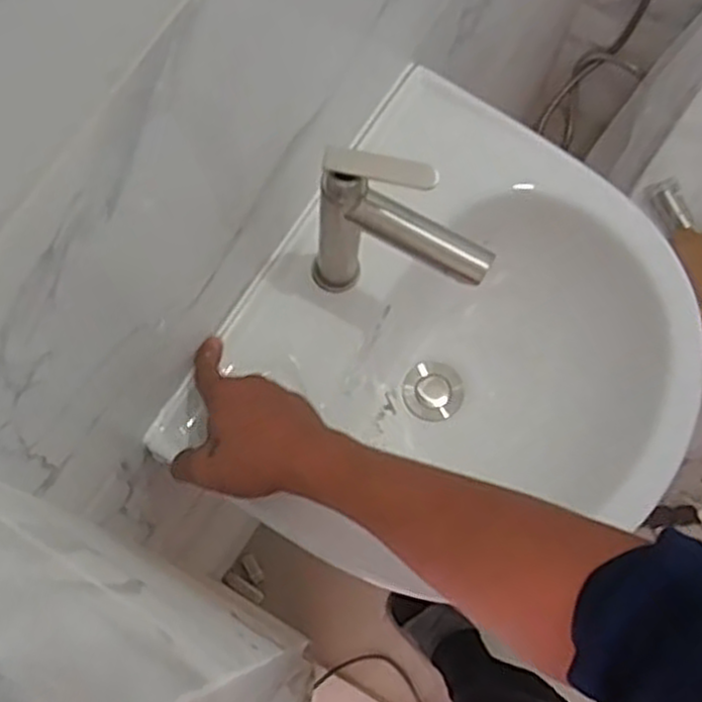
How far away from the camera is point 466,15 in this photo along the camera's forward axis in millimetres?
835

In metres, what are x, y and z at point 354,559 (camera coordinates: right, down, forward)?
(0.001, 0.158, 0.589)

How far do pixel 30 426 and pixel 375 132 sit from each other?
1.345 ft

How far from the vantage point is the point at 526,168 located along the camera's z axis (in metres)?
0.702

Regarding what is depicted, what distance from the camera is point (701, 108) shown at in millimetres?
1165

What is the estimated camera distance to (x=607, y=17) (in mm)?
1432

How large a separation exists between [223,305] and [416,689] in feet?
2.922

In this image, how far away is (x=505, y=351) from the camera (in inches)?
27.96

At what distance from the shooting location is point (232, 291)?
2.140 ft

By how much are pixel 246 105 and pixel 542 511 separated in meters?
0.355

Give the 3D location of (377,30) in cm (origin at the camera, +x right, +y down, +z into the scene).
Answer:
(1.8, -23.1, 61.6)

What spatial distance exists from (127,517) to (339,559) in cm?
20.0

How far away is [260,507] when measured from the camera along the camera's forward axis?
1.967ft

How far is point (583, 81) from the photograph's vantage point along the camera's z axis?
1.572 meters

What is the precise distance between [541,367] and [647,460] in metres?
0.116

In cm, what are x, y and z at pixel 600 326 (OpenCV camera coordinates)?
(20.6, -1.6, 67.9)

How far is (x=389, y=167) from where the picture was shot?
1.697 feet
